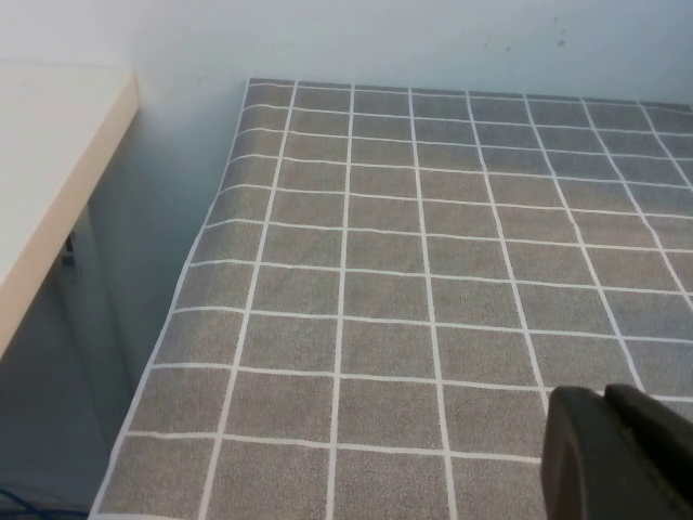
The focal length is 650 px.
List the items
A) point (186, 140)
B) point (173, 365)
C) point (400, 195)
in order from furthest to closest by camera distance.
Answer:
point (186, 140) > point (400, 195) > point (173, 365)

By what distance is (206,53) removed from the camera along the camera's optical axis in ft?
1.921

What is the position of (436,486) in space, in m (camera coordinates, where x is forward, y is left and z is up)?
(0.283, -0.041, -0.094)

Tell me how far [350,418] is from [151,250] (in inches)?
19.02

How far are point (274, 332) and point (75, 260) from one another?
401 millimetres

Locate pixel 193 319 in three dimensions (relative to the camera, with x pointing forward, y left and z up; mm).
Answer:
(352, 80, -27)

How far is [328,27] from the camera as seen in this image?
22.41 inches

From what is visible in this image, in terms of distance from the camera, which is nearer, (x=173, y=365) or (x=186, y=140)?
(x=173, y=365)

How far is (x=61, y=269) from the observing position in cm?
67.0

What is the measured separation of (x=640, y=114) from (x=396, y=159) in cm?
24.4

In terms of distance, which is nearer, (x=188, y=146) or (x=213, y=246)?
(x=213, y=246)

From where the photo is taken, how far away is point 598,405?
0.101 metres

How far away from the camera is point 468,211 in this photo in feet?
1.484

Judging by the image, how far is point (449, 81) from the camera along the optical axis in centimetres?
59.9

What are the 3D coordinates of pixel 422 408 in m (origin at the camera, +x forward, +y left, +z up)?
(0.315, -0.039, -0.068)

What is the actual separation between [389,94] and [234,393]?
36.4 centimetres

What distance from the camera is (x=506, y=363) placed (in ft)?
1.123

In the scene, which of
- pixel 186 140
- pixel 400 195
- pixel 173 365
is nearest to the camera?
pixel 173 365

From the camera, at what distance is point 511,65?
0.588 m

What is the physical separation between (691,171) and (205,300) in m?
0.389

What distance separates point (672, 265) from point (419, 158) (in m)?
0.193

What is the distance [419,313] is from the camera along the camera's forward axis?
0.368 meters

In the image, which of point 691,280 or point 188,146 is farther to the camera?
point 188,146
